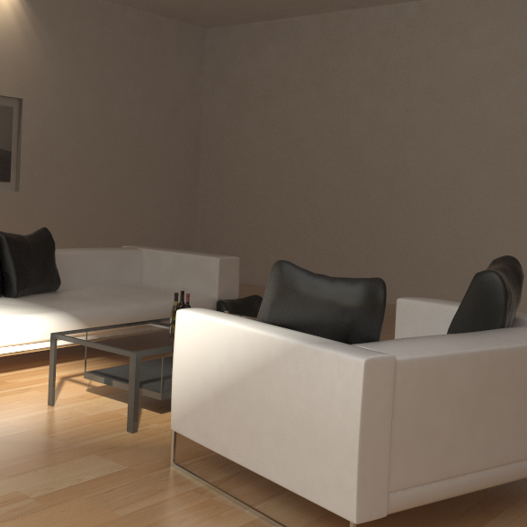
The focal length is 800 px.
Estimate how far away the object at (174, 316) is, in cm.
478.8
